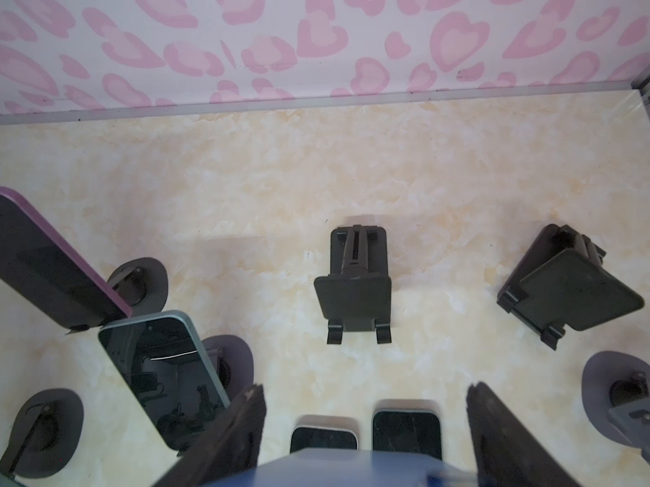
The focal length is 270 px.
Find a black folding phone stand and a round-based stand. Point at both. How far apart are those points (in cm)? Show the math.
Black folding phone stand: pixel (558, 289), depth ≈ 25.4 cm
Round-based stand: pixel (621, 379), depth ≈ 28.6 cm
Difference across the image ≈ 12.9 cm
Depth difference = 28.6 - 25.4 = 3.2 cm
Straight-line distance = √(difference across the image² + depth difference²) = √(12.9² + 3.2²) = 13.3 cm
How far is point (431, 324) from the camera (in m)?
0.31
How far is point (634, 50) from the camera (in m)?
0.36
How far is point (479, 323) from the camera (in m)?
0.31
